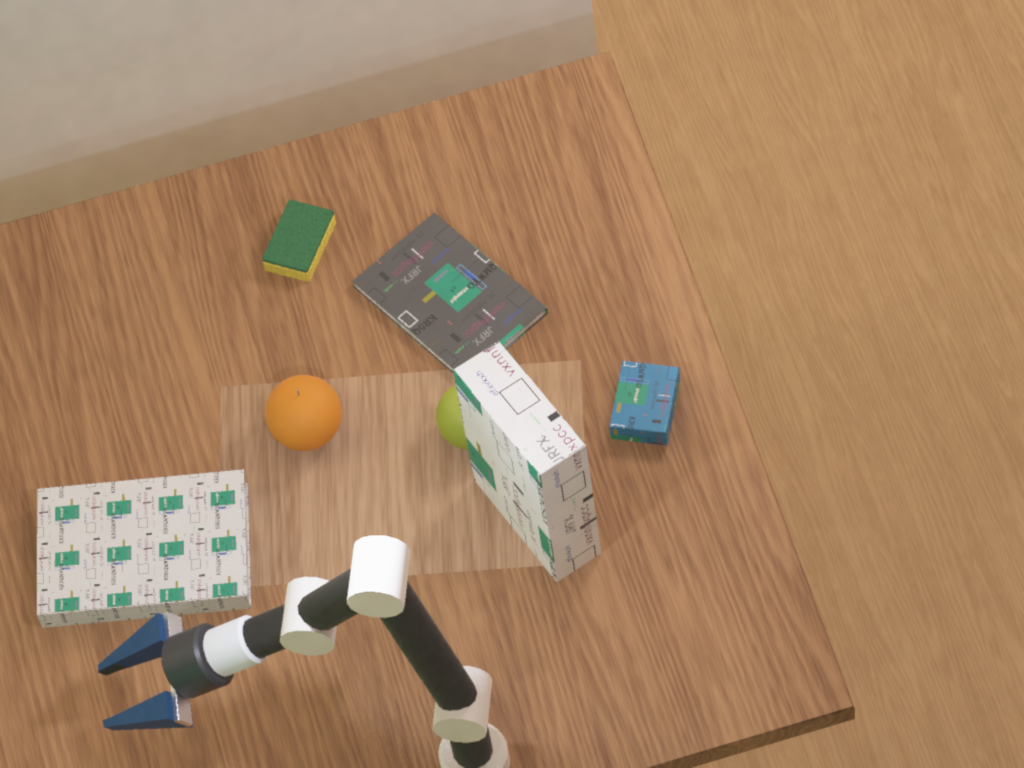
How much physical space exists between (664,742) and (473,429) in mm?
387

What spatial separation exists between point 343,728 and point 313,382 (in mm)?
393

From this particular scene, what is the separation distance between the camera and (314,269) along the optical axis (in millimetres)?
4458

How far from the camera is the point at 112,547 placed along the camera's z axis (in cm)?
426.4

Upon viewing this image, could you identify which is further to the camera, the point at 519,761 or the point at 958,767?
the point at 958,767

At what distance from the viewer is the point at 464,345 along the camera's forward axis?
4378 millimetres

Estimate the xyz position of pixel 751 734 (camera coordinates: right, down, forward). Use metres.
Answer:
(0.250, 0.366, 4.117)

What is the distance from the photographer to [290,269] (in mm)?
4444

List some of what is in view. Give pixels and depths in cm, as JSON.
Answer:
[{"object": "book", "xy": [143, 548], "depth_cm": 426.0}, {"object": "sponge", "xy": [299, 240], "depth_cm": 445.5}]

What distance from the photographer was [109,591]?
13.899 ft

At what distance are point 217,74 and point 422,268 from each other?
0.39 metres

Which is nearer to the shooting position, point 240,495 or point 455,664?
point 455,664

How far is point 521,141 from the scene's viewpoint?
452.9cm

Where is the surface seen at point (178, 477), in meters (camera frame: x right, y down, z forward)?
(-0.364, 0.102, 4.302)

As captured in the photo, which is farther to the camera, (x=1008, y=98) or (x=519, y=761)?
(x=1008, y=98)

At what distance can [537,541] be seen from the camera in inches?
165.41

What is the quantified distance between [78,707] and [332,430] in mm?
409

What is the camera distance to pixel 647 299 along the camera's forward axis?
440.4cm
